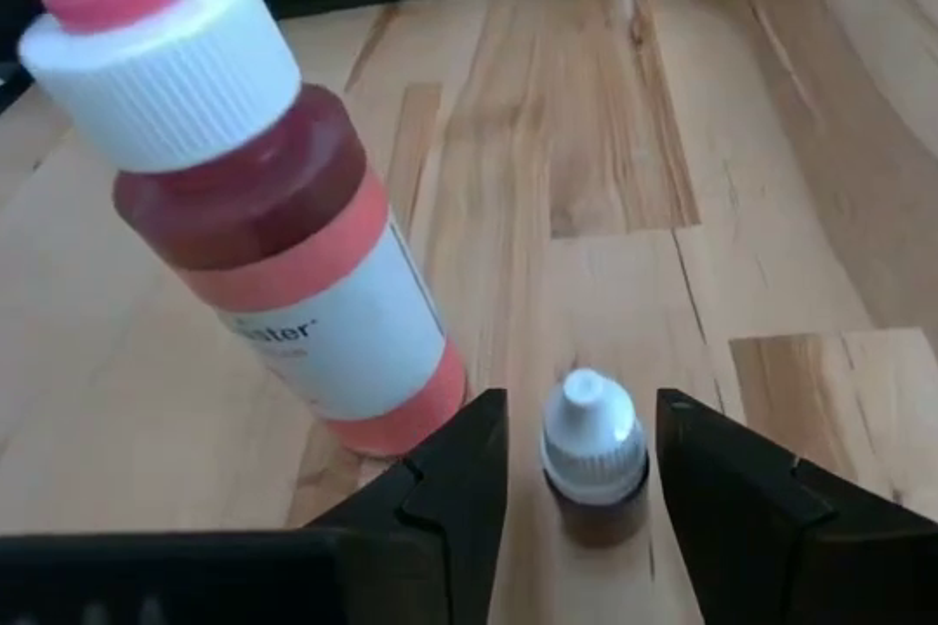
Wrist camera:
Which side of the photo, top or bottom, should a crop start from so that the pink bottle at (x=252, y=198) disappears before the white cap at (x=591, y=445)? Return JSON.
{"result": "top"}
A guess about which side of the pink bottle at (x=252, y=198) the white cap at (x=591, y=445) is on turned out incorrect. Which side was guessed, right or left? Return JSON.
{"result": "left"}
If I want to set a napkin beside the white cap at (x=591, y=445) on the side facing the pink bottle at (x=252, y=198), which side of the white cap at (x=591, y=445) is that in the image, left or right? Return JSON.
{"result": "left"}
